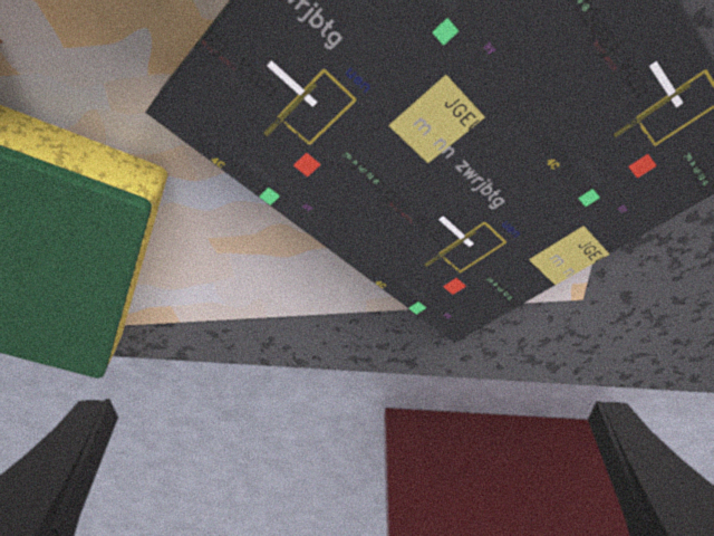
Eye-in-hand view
[request] Estimate the camera's range to the sponge at (69, 242). No need to be exact. Spell it out.
[reply] twenty centimetres
[request] For pixel (100, 506) and pixel (454, 44), whose distance to the camera is larger?
[reply] pixel (100, 506)
[request] What's the z-distance of the box at (455, 134) from the camera? No need to be exact. Spell it out.
[reply] seventeen centimetres
[request] Which is further into the scene, pixel (387, 273) or pixel (142, 398)?
[reply] pixel (142, 398)
[request] Where along the depth axis is pixel (450, 334), counting from the camera? No need to be exact. Spell it out.
[reply] twenty-four centimetres
